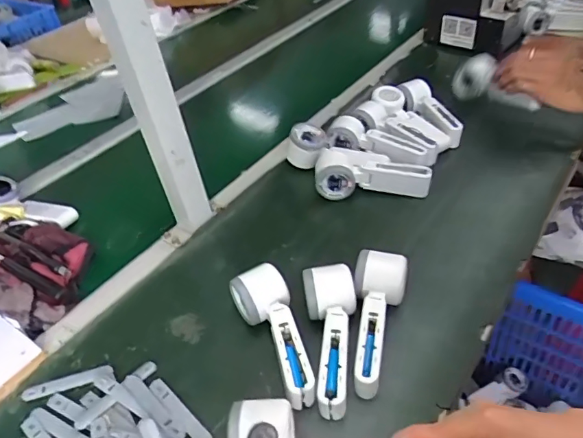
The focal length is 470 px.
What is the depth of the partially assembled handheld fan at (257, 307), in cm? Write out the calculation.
Endpoints: (245, 271), (312, 404)
Real span ≈ 16.4 cm
Span in pixels = √((312 - 245)² + (404 - 271)²) = 149 px
Distance from the camera = focal length × real span / span in pixels = 470 × 16.4 / 149 = 51.7 cm
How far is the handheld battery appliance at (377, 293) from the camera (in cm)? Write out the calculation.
Endpoints: (384, 251), (366, 400)
Real span ≈ 16.2 cm
Span in pixels = √((384 - 366)² + (400 - 251)²) = 150 px
Distance from the camera = focal length × real span / span in pixels = 470 × 16.2 / 150 = 50.8 cm
